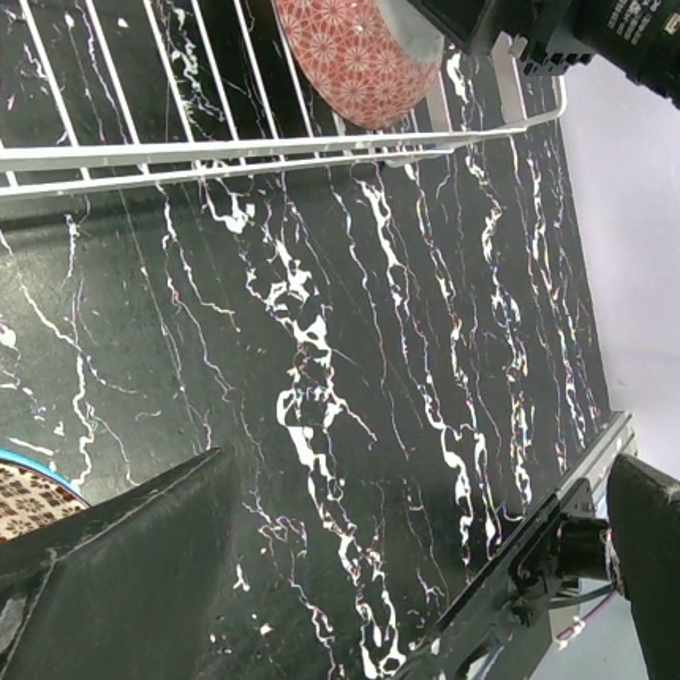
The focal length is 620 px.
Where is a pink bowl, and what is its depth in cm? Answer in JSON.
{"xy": [370, 54], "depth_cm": 31.8}
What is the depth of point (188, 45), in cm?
32.2
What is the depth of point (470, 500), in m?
0.525
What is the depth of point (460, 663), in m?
0.502
